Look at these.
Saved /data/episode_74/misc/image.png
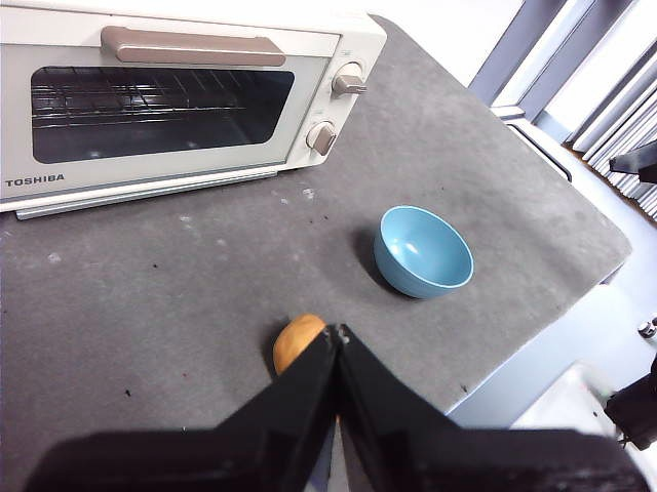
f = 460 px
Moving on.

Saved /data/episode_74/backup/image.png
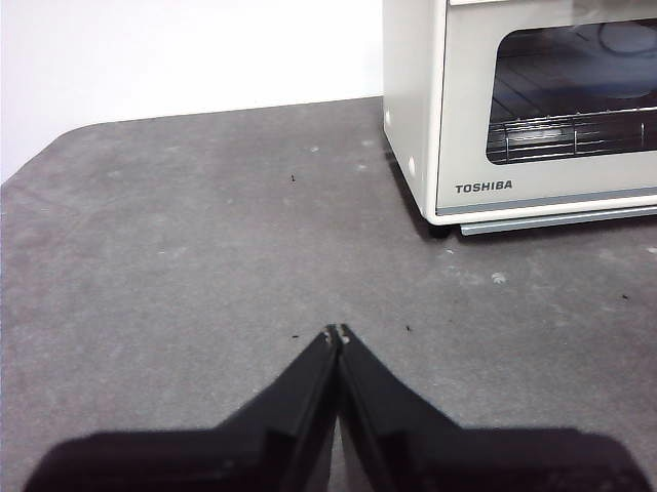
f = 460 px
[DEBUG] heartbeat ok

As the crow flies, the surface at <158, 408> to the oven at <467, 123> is 10.1in.
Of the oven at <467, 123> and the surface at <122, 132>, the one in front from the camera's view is the oven at <467, 123>.
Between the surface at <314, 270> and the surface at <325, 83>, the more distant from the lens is the surface at <325, 83>.
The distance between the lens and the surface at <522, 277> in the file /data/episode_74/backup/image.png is 13.0in.
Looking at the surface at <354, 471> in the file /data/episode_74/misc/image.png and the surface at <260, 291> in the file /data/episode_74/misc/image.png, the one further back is the surface at <260, 291> in the file /data/episode_74/misc/image.png.
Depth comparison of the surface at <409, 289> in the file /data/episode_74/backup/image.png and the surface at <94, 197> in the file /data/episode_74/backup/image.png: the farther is the surface at <94, 197> in the file /data/episode_74/backup/image.png.
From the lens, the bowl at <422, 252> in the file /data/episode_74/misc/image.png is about 22.6in away.
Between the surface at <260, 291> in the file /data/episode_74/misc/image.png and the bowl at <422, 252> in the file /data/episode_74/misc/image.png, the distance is 8.6in.
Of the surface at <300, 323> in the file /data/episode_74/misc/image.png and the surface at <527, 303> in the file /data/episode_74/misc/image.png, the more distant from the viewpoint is the surface at <527, 303> in the file /data/episode_74/misc/image.png.
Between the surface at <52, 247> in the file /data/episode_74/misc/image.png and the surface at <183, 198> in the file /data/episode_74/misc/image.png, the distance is 5.4in.
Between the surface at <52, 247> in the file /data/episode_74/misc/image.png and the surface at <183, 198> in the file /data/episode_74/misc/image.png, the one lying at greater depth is the surface at <183, 198> in the file /data/episode_74/misc/image.png.
